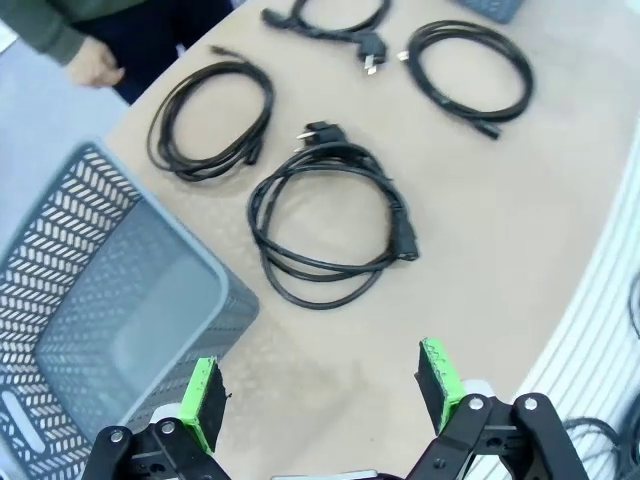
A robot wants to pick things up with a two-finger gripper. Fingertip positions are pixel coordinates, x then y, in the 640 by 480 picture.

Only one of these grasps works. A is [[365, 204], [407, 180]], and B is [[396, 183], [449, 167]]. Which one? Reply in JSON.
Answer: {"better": "A", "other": "misses"}

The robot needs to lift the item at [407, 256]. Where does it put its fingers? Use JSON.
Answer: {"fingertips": [[287, 142], [315, 194]]}

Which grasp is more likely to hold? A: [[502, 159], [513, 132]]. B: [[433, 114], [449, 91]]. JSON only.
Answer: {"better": "B", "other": "misses"}

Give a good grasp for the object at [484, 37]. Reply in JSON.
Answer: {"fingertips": [[400, 41], [430, 53]]}

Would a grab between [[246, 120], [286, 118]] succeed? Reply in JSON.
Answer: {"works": true}

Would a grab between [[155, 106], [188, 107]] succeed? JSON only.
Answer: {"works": true}

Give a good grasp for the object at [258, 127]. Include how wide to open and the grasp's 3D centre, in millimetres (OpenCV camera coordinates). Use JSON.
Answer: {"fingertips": [[162, 105], [183, 106]], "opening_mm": 34, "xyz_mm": [-199, -196, 407]}

